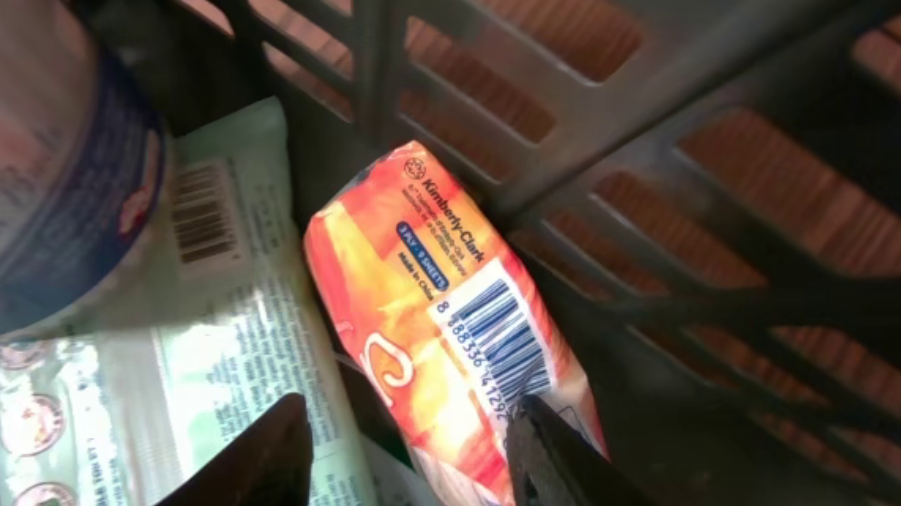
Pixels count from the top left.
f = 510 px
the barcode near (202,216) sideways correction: Left: 2 inches.
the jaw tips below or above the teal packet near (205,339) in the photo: Below.
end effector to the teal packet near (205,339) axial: 1 inch.
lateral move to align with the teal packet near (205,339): Left: 2 inches.
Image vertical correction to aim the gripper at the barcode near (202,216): Up.
